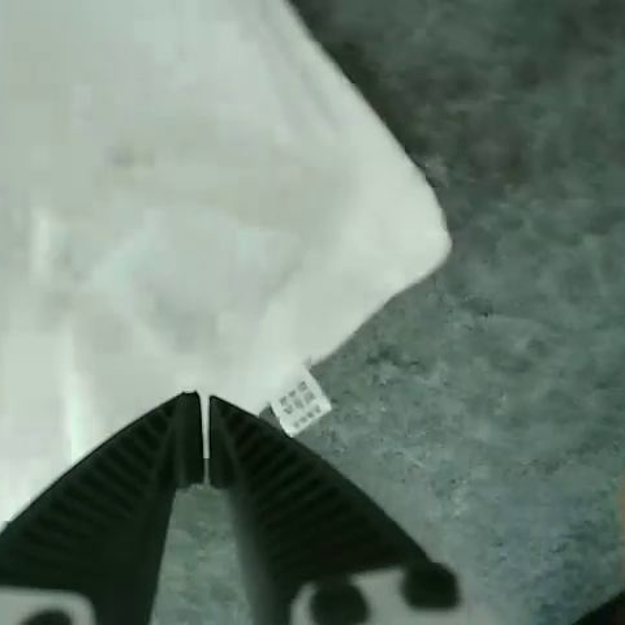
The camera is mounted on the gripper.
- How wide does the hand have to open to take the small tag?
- 0.016 meters
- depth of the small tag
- 0.177 meters
